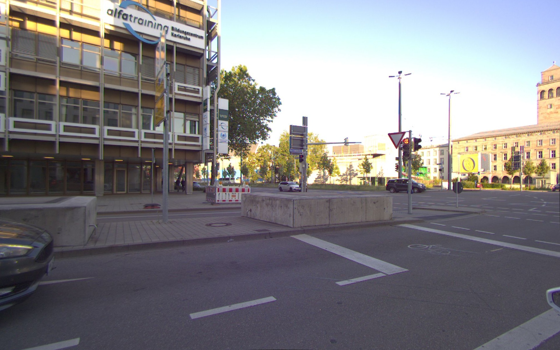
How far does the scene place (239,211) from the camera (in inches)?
420

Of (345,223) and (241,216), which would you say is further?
(241,216)

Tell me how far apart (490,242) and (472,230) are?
156 cm

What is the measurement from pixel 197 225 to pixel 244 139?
39.5 metres

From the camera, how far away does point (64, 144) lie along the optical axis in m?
20.4

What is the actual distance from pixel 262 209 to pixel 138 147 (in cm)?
1760

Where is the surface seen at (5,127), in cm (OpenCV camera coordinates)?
(-1733, -296, 1796)

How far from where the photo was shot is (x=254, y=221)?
8546mm

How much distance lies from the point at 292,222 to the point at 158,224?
3.73 m

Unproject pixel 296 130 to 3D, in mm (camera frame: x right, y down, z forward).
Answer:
(1370, -4358, 27956)

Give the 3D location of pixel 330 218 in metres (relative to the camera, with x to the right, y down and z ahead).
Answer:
(1.40, 1.14, 8.27)

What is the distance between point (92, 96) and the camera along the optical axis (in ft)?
70.1

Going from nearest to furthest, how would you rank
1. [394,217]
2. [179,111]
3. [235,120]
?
[394,217]
[179,111]
[235,120]

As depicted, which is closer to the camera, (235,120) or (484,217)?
(484,217)

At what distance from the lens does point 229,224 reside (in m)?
7.94

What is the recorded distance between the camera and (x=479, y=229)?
8161 mm

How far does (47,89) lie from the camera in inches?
784

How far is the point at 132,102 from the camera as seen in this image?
75.2 ft

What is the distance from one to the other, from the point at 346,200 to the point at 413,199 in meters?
14.0

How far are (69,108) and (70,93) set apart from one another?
514 cm

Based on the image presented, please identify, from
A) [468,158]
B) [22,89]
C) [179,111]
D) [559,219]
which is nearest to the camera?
[559,219]

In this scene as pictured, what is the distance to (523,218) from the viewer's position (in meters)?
10.4

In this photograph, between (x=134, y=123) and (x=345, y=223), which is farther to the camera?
(x=134, y=123)
